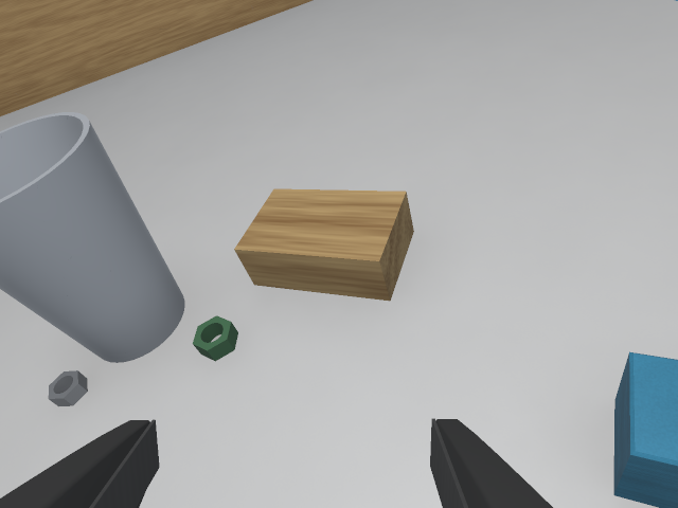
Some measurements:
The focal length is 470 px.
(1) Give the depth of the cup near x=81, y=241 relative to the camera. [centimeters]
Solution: Roughly 20.4 cm.
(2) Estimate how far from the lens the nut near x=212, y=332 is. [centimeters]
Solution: Roughly 25.4 cm.
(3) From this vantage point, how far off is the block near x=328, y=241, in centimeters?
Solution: Roughly 24.3 cm.
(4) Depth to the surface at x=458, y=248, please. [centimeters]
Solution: Roughly 25.8 cm.
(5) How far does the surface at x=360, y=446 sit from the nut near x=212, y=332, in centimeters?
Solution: Roughly 10.4 cm.
